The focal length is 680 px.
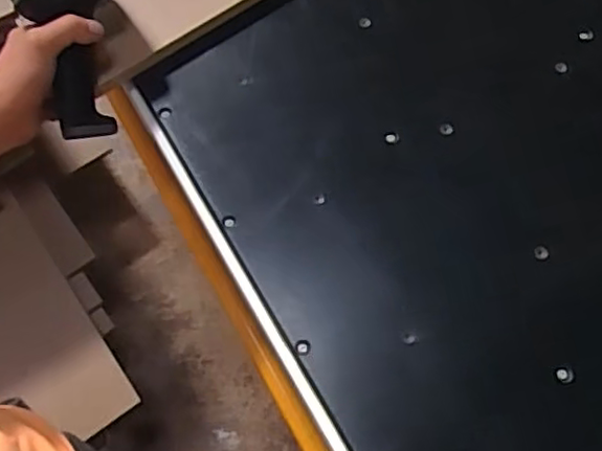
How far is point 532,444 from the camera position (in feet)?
1.732

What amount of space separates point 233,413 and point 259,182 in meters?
0.994

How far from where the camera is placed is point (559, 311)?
569 mm

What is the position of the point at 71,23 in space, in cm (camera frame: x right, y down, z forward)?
(-20.2, -17.8, 58.9)

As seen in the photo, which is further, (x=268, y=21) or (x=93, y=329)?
(x=93, y=329)

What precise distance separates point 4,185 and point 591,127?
1107mm

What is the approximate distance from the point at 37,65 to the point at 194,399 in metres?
1.069

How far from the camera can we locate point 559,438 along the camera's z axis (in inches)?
20.90

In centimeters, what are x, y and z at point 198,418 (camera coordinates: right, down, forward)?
(-22.1, 41.4, 149.6)

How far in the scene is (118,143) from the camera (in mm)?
1714

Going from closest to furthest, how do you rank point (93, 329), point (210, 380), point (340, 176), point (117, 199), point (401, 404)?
point (401, 404) < point (340, 176) < point (93, 329) < point (210, 380) < point (117, 199)

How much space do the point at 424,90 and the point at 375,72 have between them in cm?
5.1

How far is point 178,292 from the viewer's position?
5.271 feet

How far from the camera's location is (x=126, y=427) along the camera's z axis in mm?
1476

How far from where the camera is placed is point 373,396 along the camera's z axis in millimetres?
544

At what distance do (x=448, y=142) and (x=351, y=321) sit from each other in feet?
0.633

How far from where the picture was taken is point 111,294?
1612 mm

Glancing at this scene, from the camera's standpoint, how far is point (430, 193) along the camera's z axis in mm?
603

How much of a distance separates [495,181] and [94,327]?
918 mm

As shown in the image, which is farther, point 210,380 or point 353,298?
point 210,380

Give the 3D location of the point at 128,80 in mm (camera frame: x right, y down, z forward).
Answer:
(-167, -141, 652)

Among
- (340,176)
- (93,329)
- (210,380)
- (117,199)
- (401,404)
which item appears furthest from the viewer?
(117,199)

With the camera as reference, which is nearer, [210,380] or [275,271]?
[275,271]
